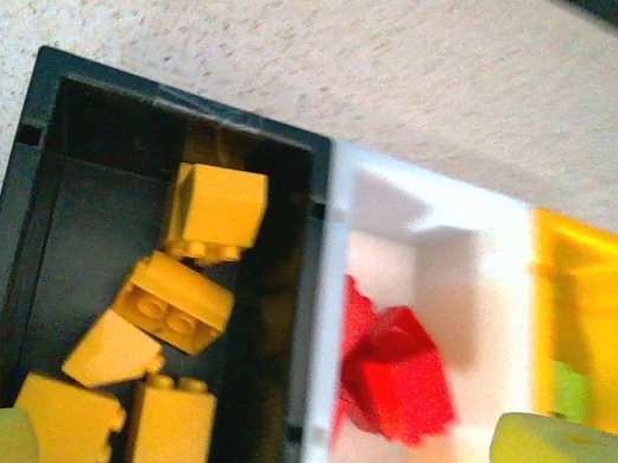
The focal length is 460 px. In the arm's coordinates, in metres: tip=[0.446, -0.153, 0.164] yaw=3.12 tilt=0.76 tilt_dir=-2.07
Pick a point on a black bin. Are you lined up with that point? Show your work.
Black bin: pixel (106, 134)
Going straight down, the gripper lands at: (153, 390)
Offset right in the image ≈ -0.026 m
Offset up in the image ≈ 0.109 m
Image right, in the arm's axes = (cos(yaw), sin(yaw)) = (cos(3.12), sin(3.12)) = (-1.000, 0.022)
Image up, in the arm's axes = (-sin(yaw), cos(yaw)) = (-0.022, -1.000)
Move = offset right × image right + offset up × image up = -0.026 × (-1.000, 0.022) + 0.109 × (-0.022, -1.000) = (0.024, -0.110) m
New position = tip + move = (0.446, -0.153) + (0.024, -0.110) = (0.470, -0.263) m
Distance to move = √(0.024² + (-0.110)²) = 0.113 m
Lined up (within 0.02 m)? 0.113 ≥ 0.02, so no
